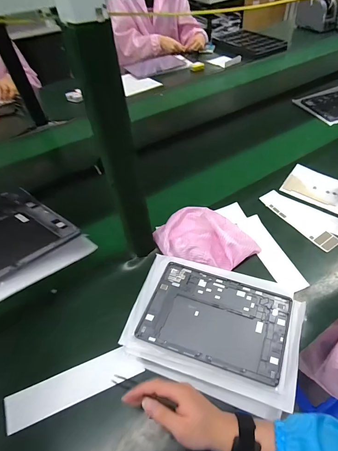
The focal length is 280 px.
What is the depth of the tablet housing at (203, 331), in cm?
51.5
